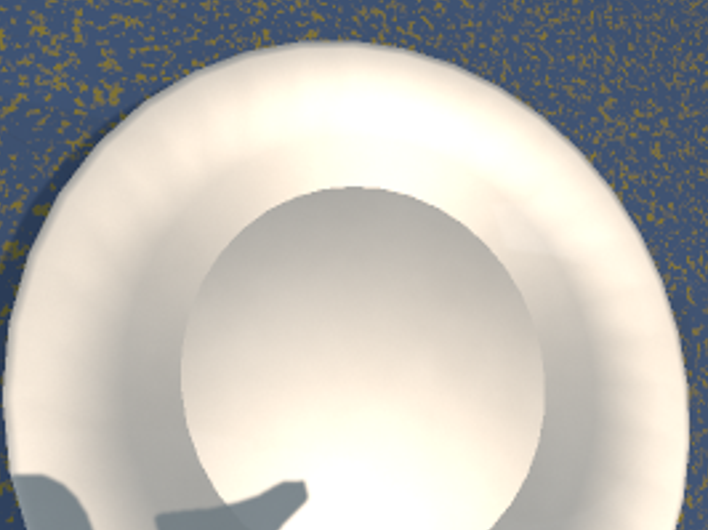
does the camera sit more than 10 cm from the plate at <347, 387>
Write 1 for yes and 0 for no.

1

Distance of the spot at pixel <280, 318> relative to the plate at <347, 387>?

3.2 cm.

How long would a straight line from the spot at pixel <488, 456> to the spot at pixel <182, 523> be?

10.6 cm.

